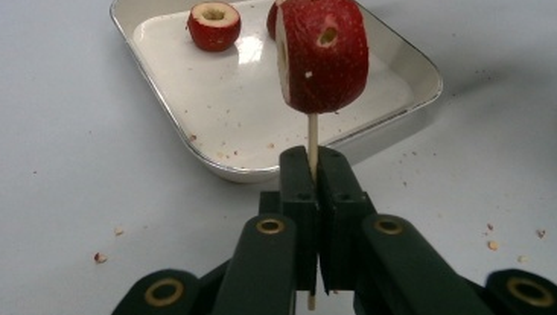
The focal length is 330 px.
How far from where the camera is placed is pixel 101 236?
121 mm

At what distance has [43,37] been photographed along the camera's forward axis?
0.18 meters

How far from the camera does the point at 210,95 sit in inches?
6.73

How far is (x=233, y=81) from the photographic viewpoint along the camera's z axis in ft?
0.59

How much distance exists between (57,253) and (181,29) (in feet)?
0.47

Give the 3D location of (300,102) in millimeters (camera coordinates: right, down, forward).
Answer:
(5, -14, 82)

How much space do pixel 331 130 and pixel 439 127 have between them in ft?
0.22

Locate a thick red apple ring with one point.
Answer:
(324, 50)

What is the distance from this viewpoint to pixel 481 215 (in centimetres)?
15.5

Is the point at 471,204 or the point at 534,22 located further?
the point at 534,22

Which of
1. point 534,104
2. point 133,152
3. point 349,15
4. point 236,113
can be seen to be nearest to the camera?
point 349,15

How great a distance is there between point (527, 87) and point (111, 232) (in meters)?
0.27

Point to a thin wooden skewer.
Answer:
[312,134]

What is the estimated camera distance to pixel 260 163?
150mm

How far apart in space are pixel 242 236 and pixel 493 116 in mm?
199

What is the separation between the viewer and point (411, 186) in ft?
0.52

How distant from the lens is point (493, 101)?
21.2 centimetres

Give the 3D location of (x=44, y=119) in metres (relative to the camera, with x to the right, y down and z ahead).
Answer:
(-0.107, -0.017, 0.149)

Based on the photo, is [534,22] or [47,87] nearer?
[47,87]

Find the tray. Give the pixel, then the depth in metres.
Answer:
[225, 93], 0.173 metres
